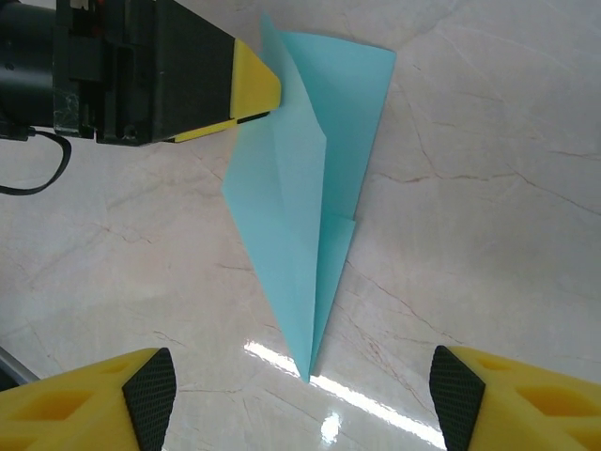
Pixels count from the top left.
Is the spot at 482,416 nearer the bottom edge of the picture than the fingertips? yes
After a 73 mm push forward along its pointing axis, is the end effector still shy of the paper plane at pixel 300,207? yes
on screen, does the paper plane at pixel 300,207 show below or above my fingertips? above
